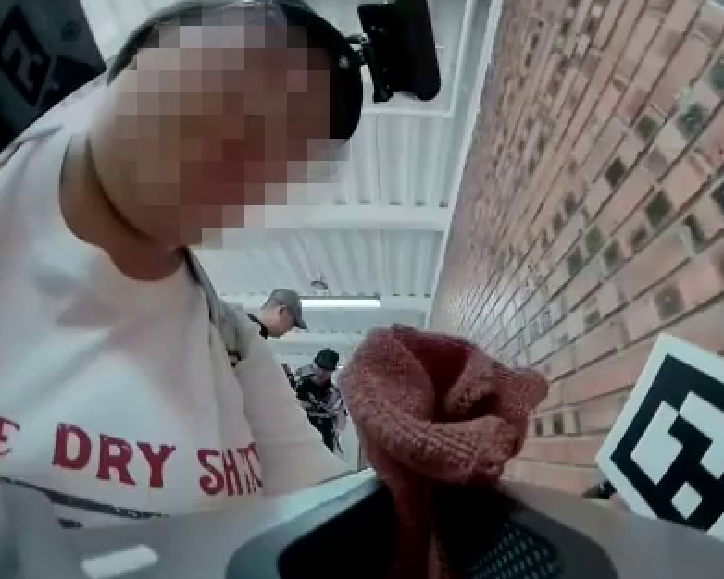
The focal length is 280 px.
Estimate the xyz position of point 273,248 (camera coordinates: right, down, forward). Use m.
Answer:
(-0.979, -0.455, 3.179)

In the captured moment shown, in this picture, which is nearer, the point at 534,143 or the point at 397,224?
the point at 534,143

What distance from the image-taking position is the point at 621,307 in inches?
12.28

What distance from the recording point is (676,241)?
213 millimetres

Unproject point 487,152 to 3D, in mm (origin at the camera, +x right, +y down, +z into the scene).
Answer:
(511, -613, 1099)

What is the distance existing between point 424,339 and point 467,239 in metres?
1.527

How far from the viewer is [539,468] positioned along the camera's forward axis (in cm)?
49.2

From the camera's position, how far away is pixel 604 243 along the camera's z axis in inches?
14.27

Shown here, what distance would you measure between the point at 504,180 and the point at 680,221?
749 mm

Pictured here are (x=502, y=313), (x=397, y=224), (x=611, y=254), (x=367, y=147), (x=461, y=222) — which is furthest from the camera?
(x=397, y=224)

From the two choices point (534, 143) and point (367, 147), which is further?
point (367, 147)

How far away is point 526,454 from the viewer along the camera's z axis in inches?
22.42

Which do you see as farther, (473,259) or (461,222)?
(461,222)

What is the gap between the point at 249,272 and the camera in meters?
3.649

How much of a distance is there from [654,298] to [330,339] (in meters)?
4.414

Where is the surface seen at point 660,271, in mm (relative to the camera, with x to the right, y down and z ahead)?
(377, -43, 239)

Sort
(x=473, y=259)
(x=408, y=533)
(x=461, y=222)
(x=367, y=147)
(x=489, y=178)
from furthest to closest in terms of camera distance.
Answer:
(x=367, y=147) > (x=461, y=222) > (x=473, y=259) > (x=489, y=178) > (x=408, y=533)

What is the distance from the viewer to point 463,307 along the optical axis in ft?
4.970

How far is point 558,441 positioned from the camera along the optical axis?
43.4cm

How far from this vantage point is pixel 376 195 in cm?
256.0

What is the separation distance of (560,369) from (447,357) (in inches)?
21.92

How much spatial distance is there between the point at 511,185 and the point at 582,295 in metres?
0.539
